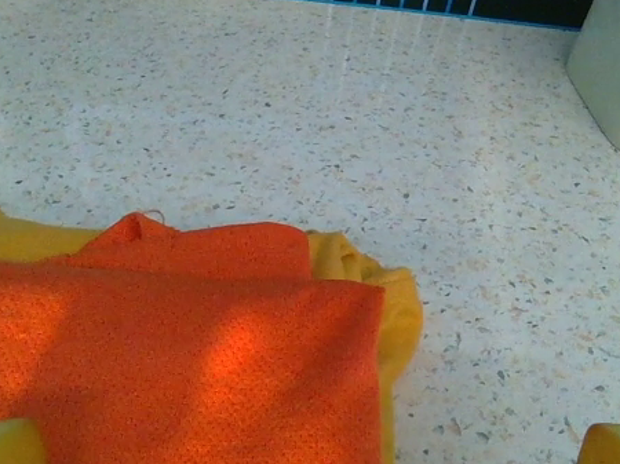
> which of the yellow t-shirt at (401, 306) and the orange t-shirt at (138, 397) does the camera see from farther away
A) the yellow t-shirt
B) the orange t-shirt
A
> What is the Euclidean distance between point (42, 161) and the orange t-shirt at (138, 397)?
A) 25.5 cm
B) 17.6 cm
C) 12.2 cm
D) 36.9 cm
B
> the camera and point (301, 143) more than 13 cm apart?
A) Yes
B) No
A
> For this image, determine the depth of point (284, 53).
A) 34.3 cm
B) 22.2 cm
A
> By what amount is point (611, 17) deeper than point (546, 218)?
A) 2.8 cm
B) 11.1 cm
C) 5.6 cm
C
